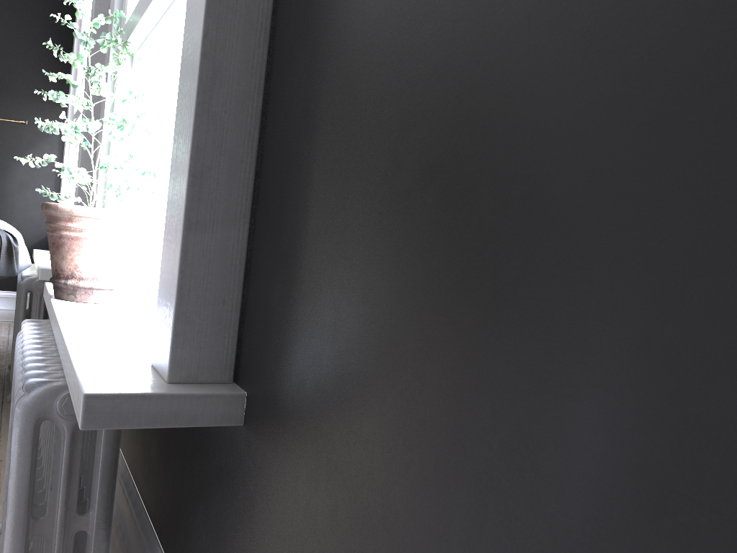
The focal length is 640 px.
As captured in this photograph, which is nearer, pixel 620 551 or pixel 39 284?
pixel 620 551

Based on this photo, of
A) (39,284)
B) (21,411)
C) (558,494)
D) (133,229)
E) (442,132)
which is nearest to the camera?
(558,494)

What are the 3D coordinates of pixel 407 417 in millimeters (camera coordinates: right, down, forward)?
(45, 151, 753)

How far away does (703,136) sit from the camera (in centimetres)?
45

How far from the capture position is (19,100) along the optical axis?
681 centimetres

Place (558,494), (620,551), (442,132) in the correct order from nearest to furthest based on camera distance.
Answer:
(620,551) → (558,494) → (442,132)

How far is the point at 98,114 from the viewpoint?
366 cm

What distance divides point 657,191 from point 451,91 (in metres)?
0.31

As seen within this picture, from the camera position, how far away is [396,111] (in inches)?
32.5

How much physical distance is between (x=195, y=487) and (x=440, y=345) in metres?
1.05

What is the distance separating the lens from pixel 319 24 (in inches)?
42.2

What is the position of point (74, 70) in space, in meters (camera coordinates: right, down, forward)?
(-2.33, -1.73, 5.05)

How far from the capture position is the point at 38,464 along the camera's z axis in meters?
1.96

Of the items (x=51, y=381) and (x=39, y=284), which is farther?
(x=39, y=284)

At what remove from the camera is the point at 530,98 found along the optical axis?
61 cm

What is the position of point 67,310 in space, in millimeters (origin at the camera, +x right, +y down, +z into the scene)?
(-974, 69, 2064)

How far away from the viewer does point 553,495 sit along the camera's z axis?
0.55m

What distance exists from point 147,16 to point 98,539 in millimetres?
1611

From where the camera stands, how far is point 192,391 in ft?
3.99

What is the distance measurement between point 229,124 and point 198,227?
21 cm

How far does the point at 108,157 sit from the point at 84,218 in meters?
0.23

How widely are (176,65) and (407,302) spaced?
2.43 metres

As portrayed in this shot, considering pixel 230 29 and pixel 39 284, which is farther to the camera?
pixel 39 284
